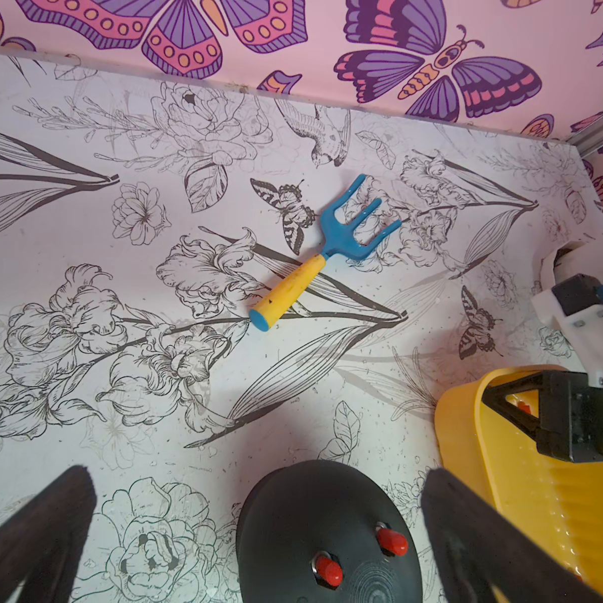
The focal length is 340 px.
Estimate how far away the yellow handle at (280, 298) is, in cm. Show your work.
Real size ~ 10.2 cm
Opposite edges: (254, 324), (324, 258)
Size in pixels = sqrt((324 - 254)**2 + (324 - 258)**2) = 96 px
Distance = focal length * real size / size in pixels = 340 * 10.2 / 96 = 36.1 cm
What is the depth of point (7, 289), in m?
0.280
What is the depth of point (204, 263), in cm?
33.8
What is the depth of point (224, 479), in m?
0.283
